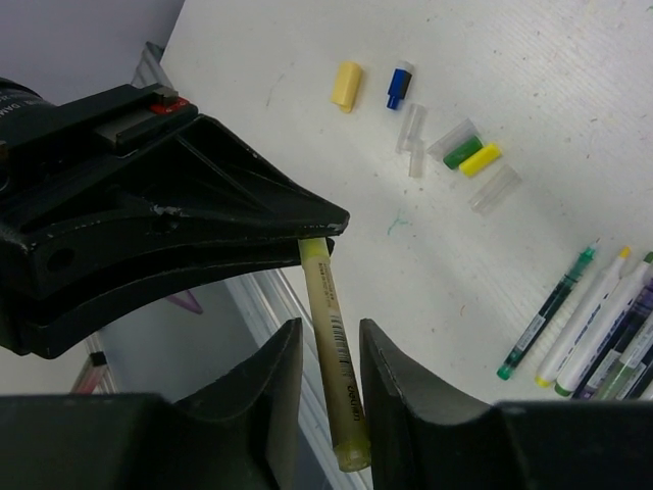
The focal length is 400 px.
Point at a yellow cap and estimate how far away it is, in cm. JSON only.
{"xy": [488, 153], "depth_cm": 30.7}
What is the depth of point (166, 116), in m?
0.157
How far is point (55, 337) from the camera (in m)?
0.129
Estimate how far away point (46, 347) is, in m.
0.129
